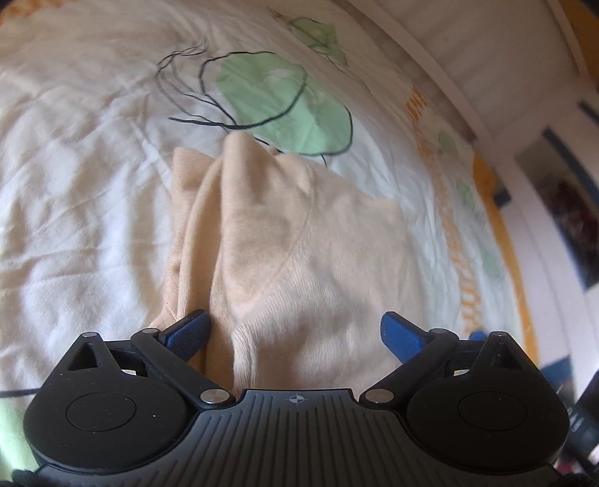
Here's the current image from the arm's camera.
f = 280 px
checking depth order, point (140, 207) or point (350, 159) nearer the camera?
[a] point (350, 159)
[b] point (140, 207)
b

Estimate the distance that separates point (197, 265) and point (108, 413).
[a] 61.1 cm
[b] 9.9 cm
[c] 33.3 cm
[d] 18.1 cm
b

19 cm — is point (374, 193) closer than that to the camera?
[a] No
[b] Yes
a

Taking depth into account, what's the distance between point (140, 207) and point (149, 130)?
[a] 12.7 cm
[b] 7.8 cm
[c] 20.6 cm
b

depth from camera for point (513, 252)
[a] 142.1 cm
[b] 81.1 cm
[c] 46.3 cm
b

For this photo, is point (108, 413) or point (197, 265) closer to the camera?
[a] point (108, 413)
[b] point (197, 265)
a

